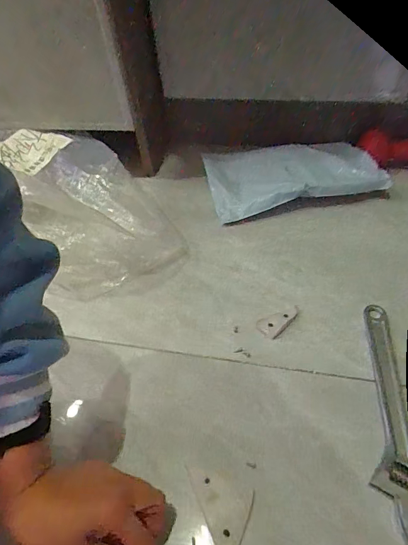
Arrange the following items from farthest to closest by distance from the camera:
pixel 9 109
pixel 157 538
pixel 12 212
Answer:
pixel 9 109 > pixel 157 538 > pixel 12 212

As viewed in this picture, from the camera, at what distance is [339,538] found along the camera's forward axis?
0.32 m

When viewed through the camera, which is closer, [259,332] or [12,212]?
[12,212]

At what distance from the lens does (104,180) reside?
579 millimetres

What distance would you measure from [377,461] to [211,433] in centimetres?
16.1

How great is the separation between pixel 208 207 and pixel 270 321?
267 millimetres

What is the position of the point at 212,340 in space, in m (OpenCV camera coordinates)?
(0.011, 0.085, 0.471)

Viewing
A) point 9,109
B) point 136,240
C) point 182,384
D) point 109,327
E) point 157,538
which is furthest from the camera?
point 9,109

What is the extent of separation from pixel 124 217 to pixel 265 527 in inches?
16.56

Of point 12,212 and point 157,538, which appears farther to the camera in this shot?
point 157,538

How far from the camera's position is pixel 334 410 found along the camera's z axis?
401mm

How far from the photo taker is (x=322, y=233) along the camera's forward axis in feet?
1.95

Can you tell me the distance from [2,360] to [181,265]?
342 millimetres

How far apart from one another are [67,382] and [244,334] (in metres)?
0.22

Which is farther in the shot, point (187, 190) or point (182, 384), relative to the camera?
point (187, 190)

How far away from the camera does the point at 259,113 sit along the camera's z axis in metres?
0.77

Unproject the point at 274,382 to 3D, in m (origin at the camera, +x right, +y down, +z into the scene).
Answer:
(0.080, 0.126, 0.431)

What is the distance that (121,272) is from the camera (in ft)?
1.83

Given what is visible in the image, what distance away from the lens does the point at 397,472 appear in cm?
34.7

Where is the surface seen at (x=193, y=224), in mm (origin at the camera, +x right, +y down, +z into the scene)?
(-17, -80, 632)

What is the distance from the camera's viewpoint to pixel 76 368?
45.4 centimetres

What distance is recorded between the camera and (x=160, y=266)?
56.2 cm

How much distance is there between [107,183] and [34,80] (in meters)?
0.21
